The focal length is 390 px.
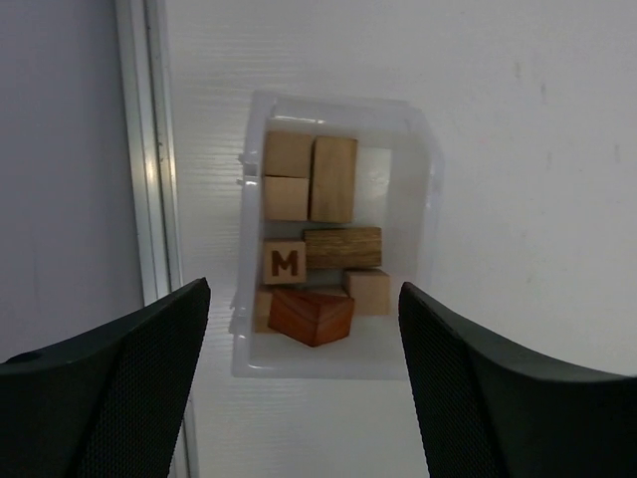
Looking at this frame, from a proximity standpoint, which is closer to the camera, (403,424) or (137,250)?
(137,250)

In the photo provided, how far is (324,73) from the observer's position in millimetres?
294

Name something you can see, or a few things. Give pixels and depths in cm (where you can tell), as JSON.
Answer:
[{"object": "clear tub", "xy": [428, 199]}, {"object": "wood blocks", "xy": [333, 179], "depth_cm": 27.4}]

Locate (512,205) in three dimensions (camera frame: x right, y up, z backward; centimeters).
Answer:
(16.4, 3.0, -32.7)

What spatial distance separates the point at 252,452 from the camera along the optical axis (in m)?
0.324

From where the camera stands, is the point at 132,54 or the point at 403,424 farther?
the point at 403,424

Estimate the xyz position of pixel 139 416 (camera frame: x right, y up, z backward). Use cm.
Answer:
(-4.3, -4.2, -9.4)

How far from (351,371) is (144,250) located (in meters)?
0.186

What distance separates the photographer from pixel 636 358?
1.180ft

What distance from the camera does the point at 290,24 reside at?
28.7 centimetres

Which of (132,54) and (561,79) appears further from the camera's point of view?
(561,79)

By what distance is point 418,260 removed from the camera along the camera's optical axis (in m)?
0.321

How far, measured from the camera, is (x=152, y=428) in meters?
0.100

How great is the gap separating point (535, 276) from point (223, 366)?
0.276 meters

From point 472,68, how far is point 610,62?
123 millimetres

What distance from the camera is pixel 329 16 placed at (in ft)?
0.952

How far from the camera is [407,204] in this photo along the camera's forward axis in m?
0.314

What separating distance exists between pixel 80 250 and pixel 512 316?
338 millimetres
